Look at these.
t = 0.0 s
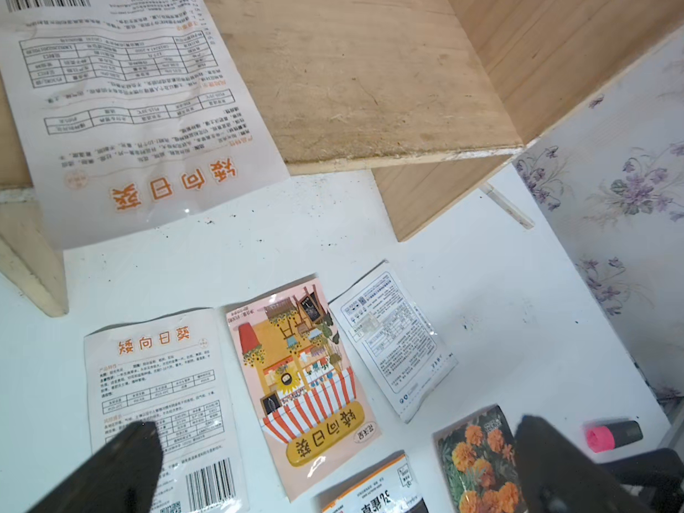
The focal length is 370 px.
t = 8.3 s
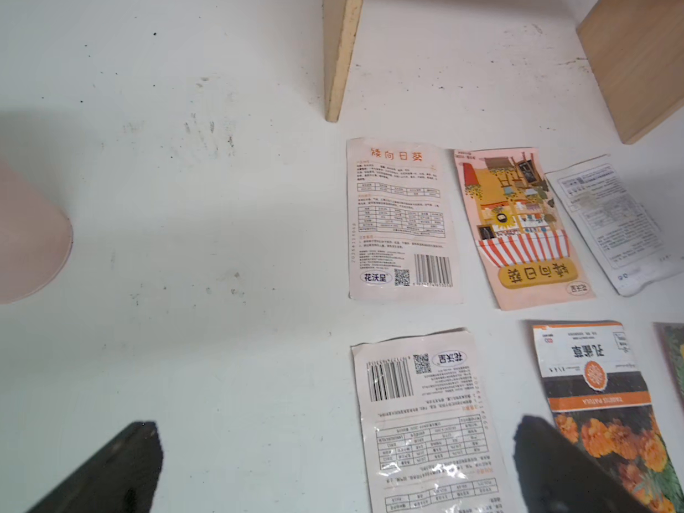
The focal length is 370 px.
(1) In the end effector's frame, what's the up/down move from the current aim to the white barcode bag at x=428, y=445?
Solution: down: 200mm
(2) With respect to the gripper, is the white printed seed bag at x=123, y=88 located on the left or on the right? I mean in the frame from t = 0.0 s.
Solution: left
